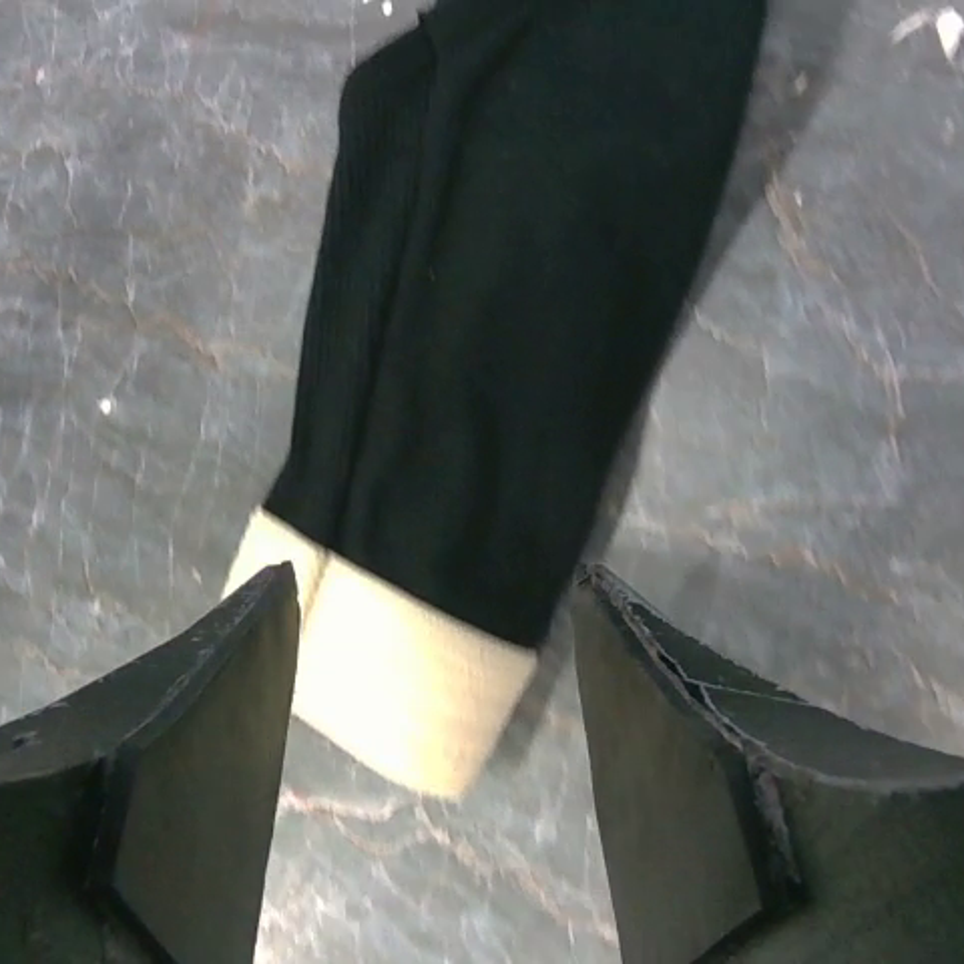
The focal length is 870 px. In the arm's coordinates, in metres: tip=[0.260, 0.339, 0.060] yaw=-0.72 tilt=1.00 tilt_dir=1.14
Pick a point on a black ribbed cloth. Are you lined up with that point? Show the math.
Black ribbed cloth: pixel (545, 111)
Spot straight below the gripper: (512, 572)
Gap right in the image ≈ 0.012 m
Gap up in the image ≈ 0.094 m
Image right, in the arm's axes = (cos(yaw), sin(yaw)) = (cos(-0.72), sin(-0.72)) = (0.752, -0.659)
Image up, in the arm's axes = (-sin(yaw), cos(yaw)) = (0.659, 0.752)
Move = gap right × image right + gap up × image up = 0.012 × (0.752, -0.659) + 0.094 × (0.659, 0.752) = (0.071, 0.063) m
New position = tip + move = (0.260, 0.339) + (0.071, 0.063) = (0.331, 0.402) m
Length of the move = √(0.071² + 0.063²) = 0.095 m
Lined up (within 0.02 m)? 0.095 ≥ 0.02, so no
